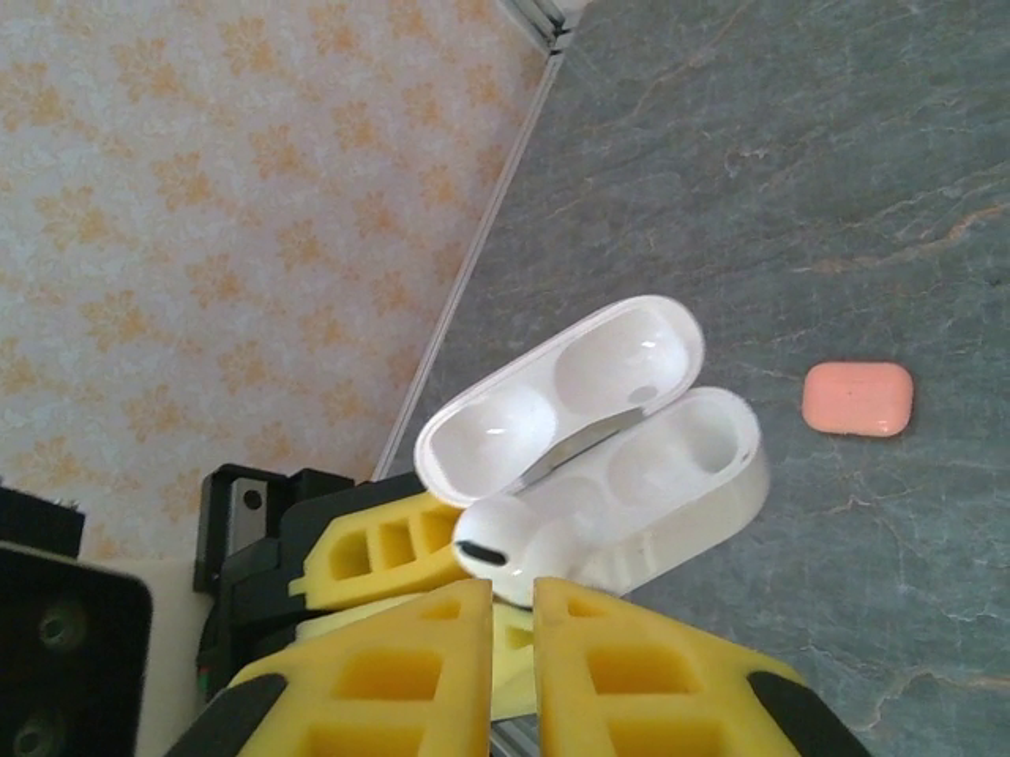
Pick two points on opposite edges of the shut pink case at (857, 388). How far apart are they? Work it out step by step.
Physical size ≈ 4.4 cm
Opposite edges: (857, 361), (857, 434)
Apparent size = 434 − 361 = 73 px
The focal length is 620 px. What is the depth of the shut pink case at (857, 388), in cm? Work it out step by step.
Depth = focal length × physical size / apparent size = 620 × 4.4 / 73 = 37.4 cm
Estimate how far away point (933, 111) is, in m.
0.415
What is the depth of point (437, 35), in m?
0.713
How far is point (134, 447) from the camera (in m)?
0.591
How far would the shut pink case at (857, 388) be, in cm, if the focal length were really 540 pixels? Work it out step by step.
Depth = focal length × physical size / apparent size = 540 × 4.4 / 73 = 32.5 cm
